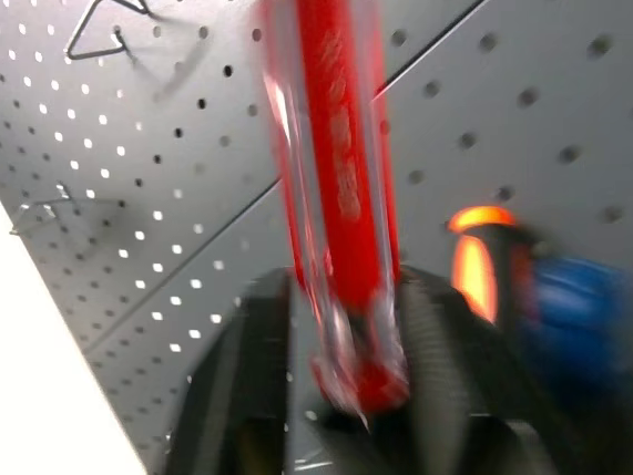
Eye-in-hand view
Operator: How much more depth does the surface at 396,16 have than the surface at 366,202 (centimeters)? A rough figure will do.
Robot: about 10 cm
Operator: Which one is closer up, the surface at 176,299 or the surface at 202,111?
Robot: the surface at 202,111
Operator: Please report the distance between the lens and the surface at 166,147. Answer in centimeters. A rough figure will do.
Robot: about 26 cm
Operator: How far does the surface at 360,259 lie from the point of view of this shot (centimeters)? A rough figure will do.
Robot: about 9 cm
